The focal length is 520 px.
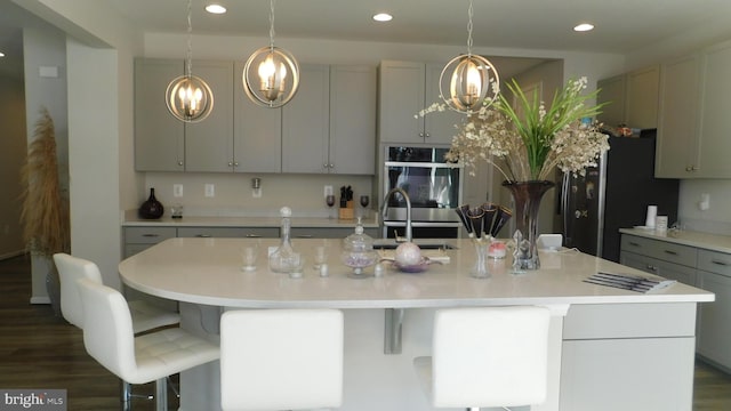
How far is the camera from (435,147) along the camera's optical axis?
4711mm

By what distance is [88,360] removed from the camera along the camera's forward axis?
341cm

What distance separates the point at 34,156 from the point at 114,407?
8.99 ft

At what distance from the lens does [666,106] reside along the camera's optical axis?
427cm

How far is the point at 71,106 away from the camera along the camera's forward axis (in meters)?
4.16

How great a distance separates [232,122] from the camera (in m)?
4.73

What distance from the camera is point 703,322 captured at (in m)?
3.61

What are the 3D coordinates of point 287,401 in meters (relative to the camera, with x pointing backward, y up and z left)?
(-1.62, -0.62, 0.25)

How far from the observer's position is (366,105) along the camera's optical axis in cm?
480

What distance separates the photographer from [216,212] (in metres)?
5.07

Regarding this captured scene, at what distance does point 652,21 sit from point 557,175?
151 cm

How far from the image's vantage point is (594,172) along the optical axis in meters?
4.31

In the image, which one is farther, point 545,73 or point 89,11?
point 545,73

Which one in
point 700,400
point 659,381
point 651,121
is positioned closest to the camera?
point 659,381

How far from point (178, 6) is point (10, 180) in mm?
5187

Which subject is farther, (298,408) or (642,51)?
(642,51)

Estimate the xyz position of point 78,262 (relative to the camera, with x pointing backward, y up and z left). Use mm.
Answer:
(-2178, -239, 1214)

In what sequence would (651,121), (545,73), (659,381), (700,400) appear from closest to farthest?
(659,381) < (700,400) < (651,121) < (545,73)

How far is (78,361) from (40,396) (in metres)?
0.48

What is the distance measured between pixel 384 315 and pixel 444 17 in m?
2.84

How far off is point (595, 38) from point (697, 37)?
2.57ft

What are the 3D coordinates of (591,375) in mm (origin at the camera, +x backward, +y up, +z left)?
(-2074, -683, -908)

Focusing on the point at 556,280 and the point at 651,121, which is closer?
the point at 556,280
